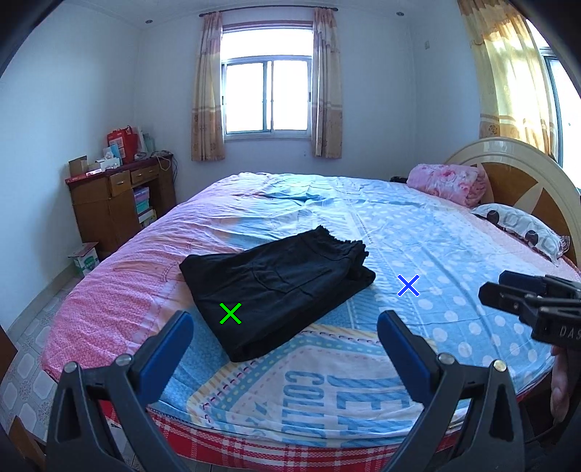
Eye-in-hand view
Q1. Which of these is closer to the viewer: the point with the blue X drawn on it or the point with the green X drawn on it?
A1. the point with the green X drawn on it

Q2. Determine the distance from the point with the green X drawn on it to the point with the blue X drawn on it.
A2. approx. 0.341 meters

